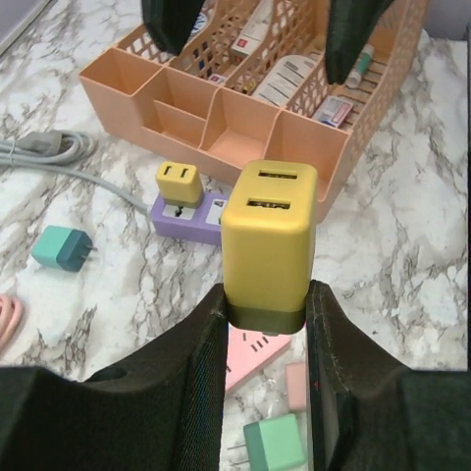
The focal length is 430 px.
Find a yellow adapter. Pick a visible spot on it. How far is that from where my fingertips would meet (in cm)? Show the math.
Where the fingertips would meet: at (269, 293), depth ~ 14.9 cm
Yellow adapter: at (267, 225), depth ~ 11.7 cm
Forward = object depth - fingertip depth = 11.7 - 14.9 = -3.2 cm
Right of the fingertips ~ 0.1 cm
Down from the fingertips ~ -2.3 cm
Total distance = sqrt(forward**2 + right**2 + down**2) = sqrt((-3.2)**2 + 0.1**2 + (-2.3)**2) = 3.9 cm
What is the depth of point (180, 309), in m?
0.435
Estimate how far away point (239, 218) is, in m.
0.118
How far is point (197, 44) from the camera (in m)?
0.545
